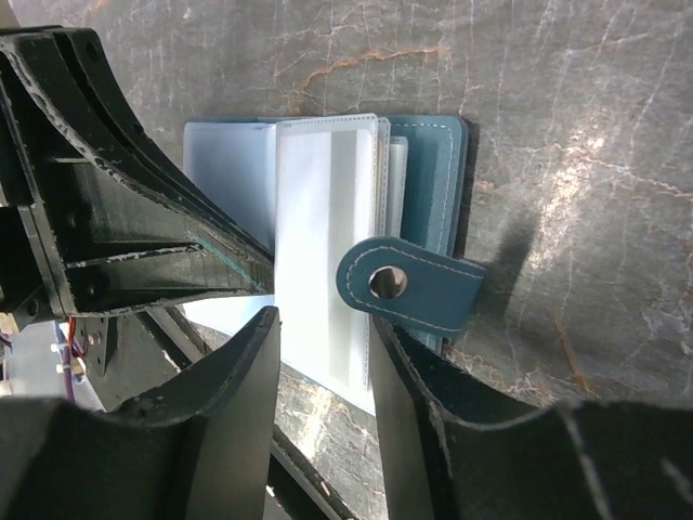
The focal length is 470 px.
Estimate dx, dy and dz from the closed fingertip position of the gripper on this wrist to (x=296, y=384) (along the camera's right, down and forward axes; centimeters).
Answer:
(-1.5, 3.8, 5.8)

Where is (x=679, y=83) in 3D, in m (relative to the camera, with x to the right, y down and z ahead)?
(0.072, -0.038, 0.103)

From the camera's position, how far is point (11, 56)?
0.132 m

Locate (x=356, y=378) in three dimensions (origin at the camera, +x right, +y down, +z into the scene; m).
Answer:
(0.003, 0.038, 0.151)

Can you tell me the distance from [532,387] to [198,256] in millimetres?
124

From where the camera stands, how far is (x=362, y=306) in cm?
12.4

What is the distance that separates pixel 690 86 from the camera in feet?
0.335

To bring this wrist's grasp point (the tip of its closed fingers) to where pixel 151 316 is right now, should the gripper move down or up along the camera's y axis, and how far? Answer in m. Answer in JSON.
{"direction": "down", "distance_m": 0.022}

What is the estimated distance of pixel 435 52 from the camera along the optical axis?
142 millimetres

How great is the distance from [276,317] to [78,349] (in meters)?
0.350

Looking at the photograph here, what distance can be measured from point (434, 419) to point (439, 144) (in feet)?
0.310

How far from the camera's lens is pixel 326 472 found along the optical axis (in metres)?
0.199

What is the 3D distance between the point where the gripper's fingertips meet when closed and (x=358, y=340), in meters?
0.014

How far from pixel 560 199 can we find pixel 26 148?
0.525 ft

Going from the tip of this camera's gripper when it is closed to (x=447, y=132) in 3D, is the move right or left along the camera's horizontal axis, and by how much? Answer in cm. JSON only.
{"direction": "right", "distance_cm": 3.6}

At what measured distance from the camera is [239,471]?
0.246ft

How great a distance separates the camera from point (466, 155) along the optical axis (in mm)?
138

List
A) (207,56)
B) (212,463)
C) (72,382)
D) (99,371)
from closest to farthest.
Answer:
(212,463)
(207,56)
(99,371)
(72,382)

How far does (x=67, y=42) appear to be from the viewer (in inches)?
6.10

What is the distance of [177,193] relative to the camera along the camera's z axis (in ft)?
0.564

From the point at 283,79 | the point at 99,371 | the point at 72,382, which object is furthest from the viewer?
the point at 72,382

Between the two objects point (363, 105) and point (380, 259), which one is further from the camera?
point (363, 105)

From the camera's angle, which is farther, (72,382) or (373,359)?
(72,382)

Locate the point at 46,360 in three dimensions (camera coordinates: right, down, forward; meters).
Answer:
(-0.344, 0.115, 0.518)

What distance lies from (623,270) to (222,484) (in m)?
0.102

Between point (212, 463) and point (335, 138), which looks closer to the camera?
point (212, 463)

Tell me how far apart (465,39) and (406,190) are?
0.046 metres
